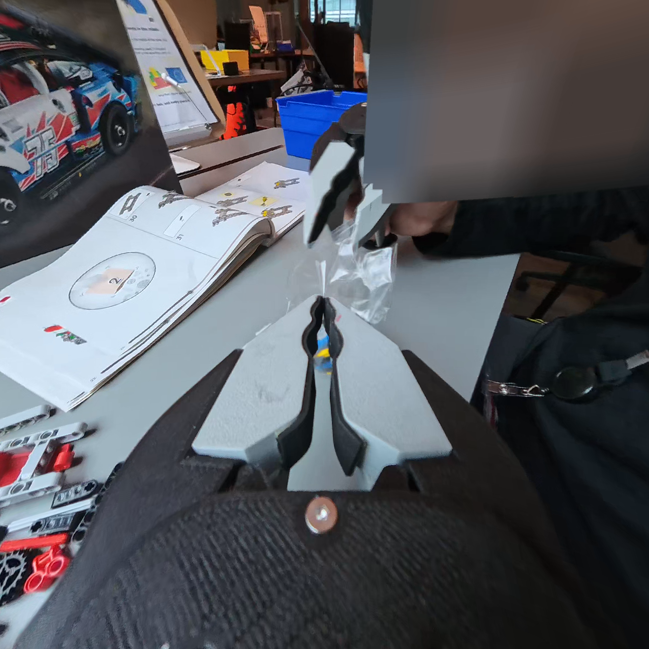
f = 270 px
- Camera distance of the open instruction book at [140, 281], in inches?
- 11.3 inches
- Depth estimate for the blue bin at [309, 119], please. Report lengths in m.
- 0.557 meters
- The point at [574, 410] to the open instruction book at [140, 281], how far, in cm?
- 42.1 centimeters
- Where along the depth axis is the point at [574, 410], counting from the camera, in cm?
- 22.5 centimeters
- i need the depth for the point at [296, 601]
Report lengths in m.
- 0.040 meters
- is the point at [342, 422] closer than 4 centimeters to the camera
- no
